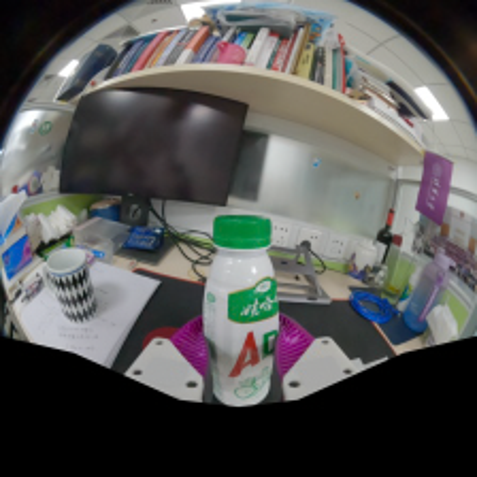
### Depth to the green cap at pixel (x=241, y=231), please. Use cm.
9.7 centimetres

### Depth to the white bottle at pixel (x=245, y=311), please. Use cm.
9.6 centimetres

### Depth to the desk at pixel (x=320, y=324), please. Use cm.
32.5 centimetres

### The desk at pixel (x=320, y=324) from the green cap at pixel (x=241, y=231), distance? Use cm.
33.5 centimetres

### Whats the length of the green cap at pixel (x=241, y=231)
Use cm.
3.2 centimetres

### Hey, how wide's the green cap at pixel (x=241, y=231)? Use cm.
1.7 centimetres

